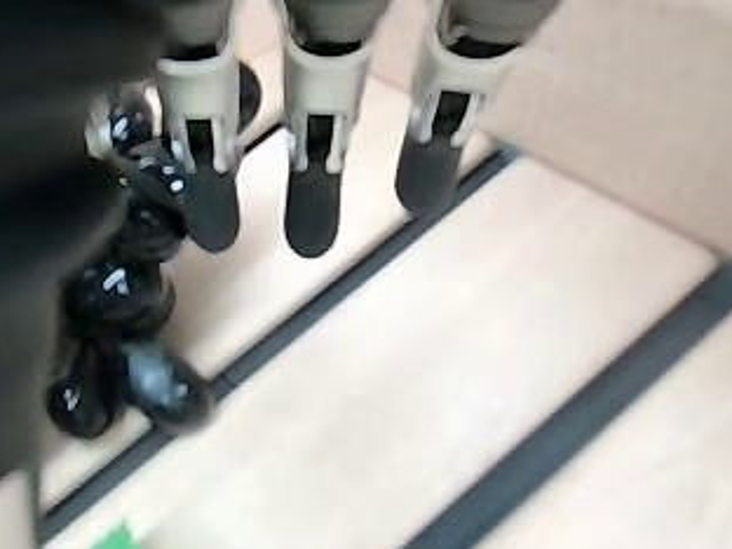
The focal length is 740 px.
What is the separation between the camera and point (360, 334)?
0.699ft

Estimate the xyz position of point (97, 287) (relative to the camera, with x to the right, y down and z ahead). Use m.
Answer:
(-0.072, 0.003, 0.193)

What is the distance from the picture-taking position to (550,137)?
0.244 metres

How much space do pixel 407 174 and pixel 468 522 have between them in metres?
0.082

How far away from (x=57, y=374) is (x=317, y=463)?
7.4 centimetres

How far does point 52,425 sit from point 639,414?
15.2 cm

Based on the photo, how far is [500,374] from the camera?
203mm

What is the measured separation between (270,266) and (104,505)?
0.291 feet

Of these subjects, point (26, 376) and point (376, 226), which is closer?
point (26, 376)

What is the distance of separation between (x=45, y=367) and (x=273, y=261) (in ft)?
0.559

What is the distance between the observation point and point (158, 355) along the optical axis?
0.196 metres

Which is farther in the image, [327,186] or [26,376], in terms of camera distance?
[327,186]

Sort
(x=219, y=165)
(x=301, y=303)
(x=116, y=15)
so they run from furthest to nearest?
(x=301, y=303) → (x=219, y=165) → (x=116, y=15)

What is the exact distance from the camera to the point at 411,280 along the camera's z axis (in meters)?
0.224

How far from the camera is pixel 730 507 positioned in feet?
0.581

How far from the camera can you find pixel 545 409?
19.6cm

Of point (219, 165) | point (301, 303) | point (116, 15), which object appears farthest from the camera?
point (301, 303)

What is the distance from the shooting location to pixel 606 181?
0.237m

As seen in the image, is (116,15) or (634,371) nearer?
(116,15)

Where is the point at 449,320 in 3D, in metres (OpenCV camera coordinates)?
(0.022, 0.013, 0.215)

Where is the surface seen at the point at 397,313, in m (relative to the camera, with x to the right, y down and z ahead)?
(0.009, 0.011, 0.217)

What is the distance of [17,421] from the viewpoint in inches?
2.28

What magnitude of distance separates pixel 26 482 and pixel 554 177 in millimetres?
208
